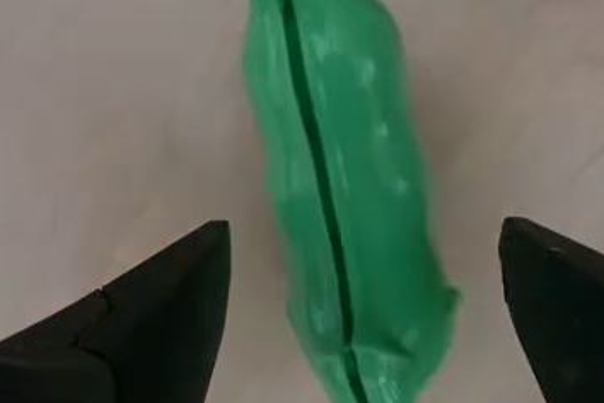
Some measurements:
gripper centering move for the green pea pod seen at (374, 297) (inches)	0.1 to the right / 0.1 down
the green pea pod depth estimate (inches)	3.7
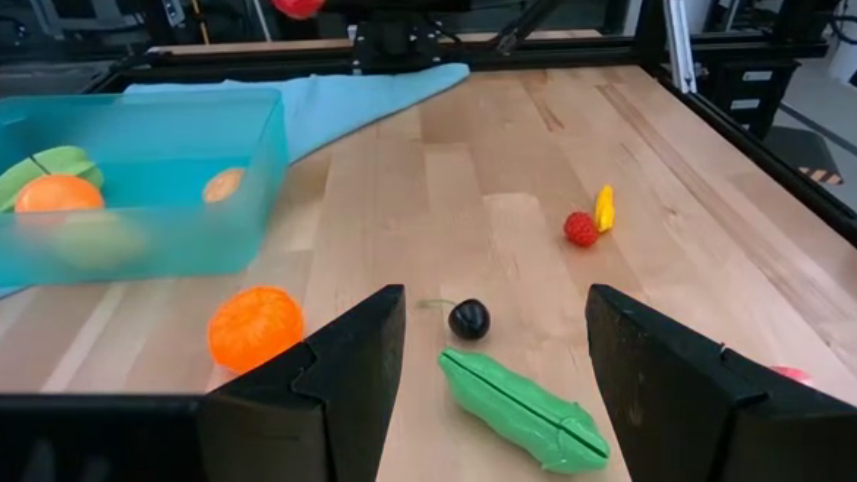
gripper centering move for the green pod seen at (544, 422) (inches)	1.2 to the right / 4.3 down
the strawberry seen at (579, 227) depth estimate (inches)	14.0
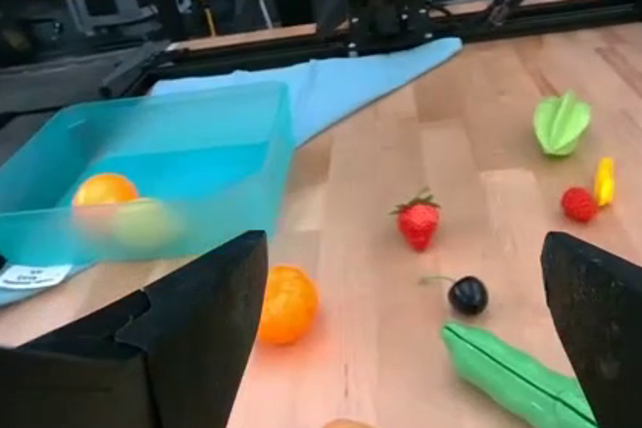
gripper centering move for the orange ball seen at (288, 314) (inches)	2.2 to the left / 5.3 down
the orange ball seen at (288, 314) depth estimate (inches)	12.1
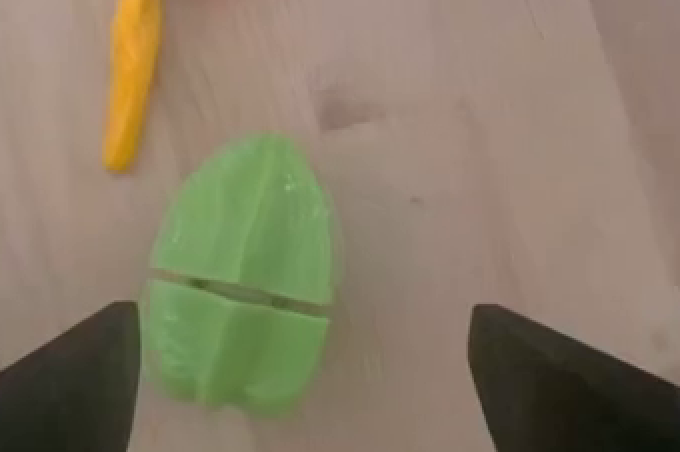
the light-green toy fruit depth estimate (inches)	6.5
